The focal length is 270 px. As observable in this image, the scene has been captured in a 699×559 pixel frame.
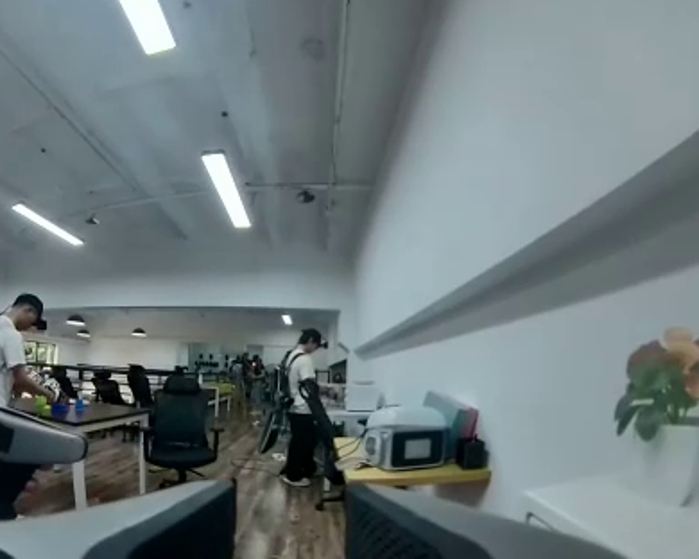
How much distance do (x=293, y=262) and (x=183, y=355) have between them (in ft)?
8.322

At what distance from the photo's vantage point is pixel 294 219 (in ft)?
12.657

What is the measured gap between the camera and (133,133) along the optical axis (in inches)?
87.18

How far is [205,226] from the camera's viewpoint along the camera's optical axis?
3896 millimetres

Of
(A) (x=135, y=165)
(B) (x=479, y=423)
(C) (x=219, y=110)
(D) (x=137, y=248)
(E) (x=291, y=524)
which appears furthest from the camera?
(D) (x=137, y=248)

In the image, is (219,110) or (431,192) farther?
(219,110)

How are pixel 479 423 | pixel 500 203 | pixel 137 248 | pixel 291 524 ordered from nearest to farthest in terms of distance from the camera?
1. pixel 500 203
2. pixel 479 423
3. pixel 291 524
4. pixel 137 248

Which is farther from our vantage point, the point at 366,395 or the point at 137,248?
the point at 137,248

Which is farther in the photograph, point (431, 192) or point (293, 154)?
point (293, 154)

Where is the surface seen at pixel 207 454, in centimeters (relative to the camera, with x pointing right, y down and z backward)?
(-104.3, 127.8, -153.5)

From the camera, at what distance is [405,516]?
0.057 meters

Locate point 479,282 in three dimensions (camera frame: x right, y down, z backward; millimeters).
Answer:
(527, -4, -1098)

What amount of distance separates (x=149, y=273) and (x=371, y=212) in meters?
3.652

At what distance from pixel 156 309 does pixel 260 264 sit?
1893mm

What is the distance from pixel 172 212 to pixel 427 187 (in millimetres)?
3520

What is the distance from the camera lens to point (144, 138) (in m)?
2.321

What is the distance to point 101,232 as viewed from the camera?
11.656 ft

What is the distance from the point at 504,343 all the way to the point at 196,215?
13.225ft

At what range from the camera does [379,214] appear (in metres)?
2.835

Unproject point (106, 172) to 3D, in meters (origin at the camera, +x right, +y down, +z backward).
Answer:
(-2.884, -1.544, -2.580)

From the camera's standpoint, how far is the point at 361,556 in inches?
2.44

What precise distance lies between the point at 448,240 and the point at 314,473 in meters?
2.492

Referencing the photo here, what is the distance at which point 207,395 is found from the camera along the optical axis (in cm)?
205.1
